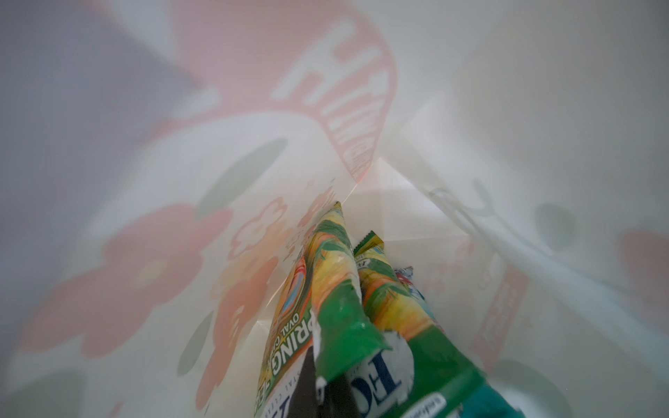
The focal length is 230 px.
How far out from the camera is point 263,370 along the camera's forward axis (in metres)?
0.128

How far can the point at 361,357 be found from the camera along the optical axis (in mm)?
72

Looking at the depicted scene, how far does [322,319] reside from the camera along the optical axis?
3.40 inches

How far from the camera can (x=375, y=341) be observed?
0.075m

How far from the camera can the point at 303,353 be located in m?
0.100

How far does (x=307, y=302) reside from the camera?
0.118 m

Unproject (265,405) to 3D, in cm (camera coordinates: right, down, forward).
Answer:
(-2.6, 7.7, 10.7)

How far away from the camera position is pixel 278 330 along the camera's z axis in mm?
129

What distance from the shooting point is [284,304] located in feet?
0.453

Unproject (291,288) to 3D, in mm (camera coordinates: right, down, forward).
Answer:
(-19, 36, 142)

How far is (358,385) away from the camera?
3.71 inches

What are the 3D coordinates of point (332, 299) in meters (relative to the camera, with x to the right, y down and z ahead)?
(0.004, 0.027, 0.091)
